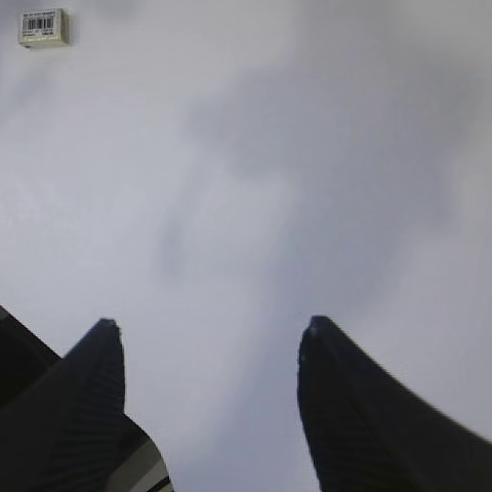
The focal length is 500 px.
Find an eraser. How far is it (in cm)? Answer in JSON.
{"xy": [43, 27], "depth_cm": 34.7}
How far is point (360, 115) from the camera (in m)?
0.317
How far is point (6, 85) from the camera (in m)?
0.365
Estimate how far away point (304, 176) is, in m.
0.322
